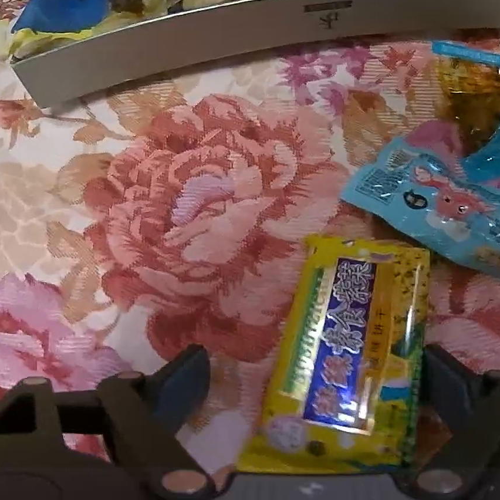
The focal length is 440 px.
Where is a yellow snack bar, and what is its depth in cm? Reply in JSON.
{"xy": [343, 395], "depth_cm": 13.0}
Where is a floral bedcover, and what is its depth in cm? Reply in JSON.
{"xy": [10, 241], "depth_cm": 18.8}
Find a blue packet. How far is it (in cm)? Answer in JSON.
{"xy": [486, 230], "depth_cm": 18.0}
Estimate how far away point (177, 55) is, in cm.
20.2
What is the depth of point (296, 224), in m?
0.200
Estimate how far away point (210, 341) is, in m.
0.165
